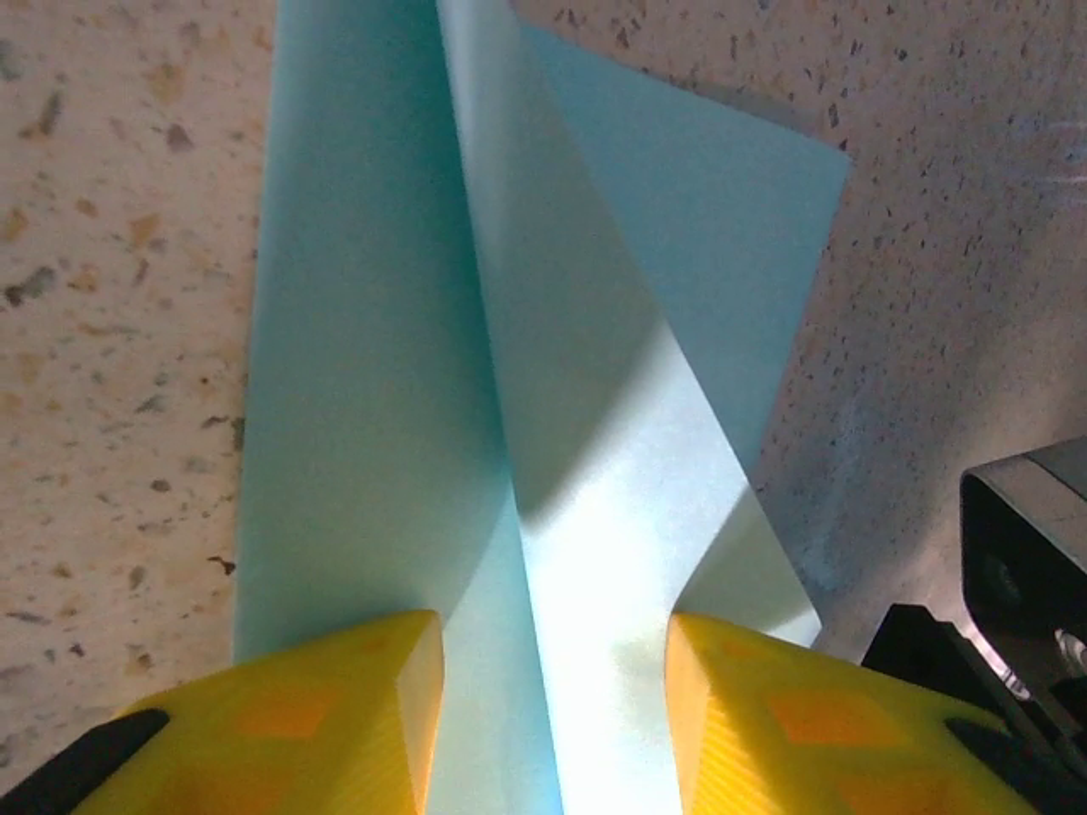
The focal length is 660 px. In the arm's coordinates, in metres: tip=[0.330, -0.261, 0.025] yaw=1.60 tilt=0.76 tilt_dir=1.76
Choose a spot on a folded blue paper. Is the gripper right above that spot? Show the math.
Folded blue paper: pixel (586, 442)
Where the gripper would land: (504, 613)
Gap right in the picture ~ 0.012 m
Gap up in the picture ~ 0.026 m
Picture right, in the arm's axes = (cos(yaw), sin(yaw)) = (cos(1.60), sin(1.60)) = (-0.029, 1.000)
Picture up, in the arm's axes = (-sin(yaw), cos(yaw)) = (-1.000, -0.029)
Move = gap right * picture right + gap up * picture up = 0.012 * (-0.029, 1.000) + 0.026 * (-1.000, -0.029) = (-0.026, 0.011) m
New position = tip + move = (0.330, -0.261) + (-0.026, 0.011) = (0.304, -0.250) m
Length of the move = sqrt((-0.026)**2 + 0.011**2) = 0.028 m
Lined up (within 0.02 m)? 0.028 >= 0.02, so no
